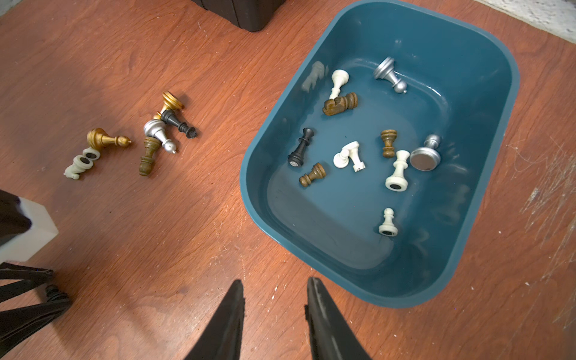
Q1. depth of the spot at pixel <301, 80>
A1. about 19 centimeters

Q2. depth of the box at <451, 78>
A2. about 21 centimeters

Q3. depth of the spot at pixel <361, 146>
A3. about 23 centimeters

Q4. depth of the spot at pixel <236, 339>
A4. about 8 centimeters

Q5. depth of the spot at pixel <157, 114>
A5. about 25 centimeters

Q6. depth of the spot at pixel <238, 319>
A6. about 8 centimeters

